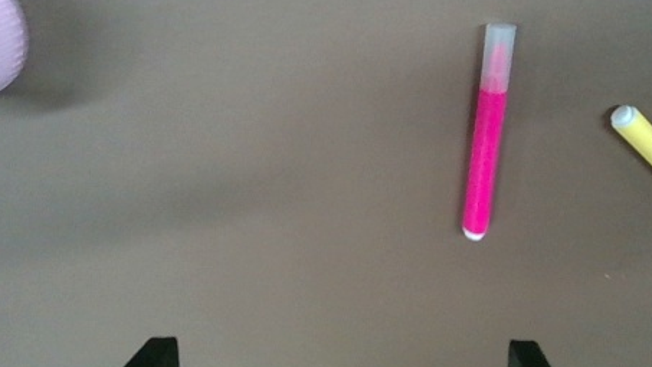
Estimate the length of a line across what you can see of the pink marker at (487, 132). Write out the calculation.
Physical size: about 13.2 cm
Opposite edges: (474, 240), (501, 24)
Size in the image = sqrt((501 - 474)^2 + (240 - 24)^2) = 218 px
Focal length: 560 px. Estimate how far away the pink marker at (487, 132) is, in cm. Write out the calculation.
Distance from the camera = focal length * physical size / size in the image = 560 * 13.2 / 218 = 33.9 cm
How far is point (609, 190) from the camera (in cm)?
35.0
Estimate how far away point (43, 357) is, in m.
0.393
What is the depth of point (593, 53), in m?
0.310
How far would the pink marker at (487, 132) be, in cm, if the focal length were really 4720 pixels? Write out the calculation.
Distance from the camera = focal length * physical size / size in the image = 4720 * 13.2 / 218 = 285.8 cm
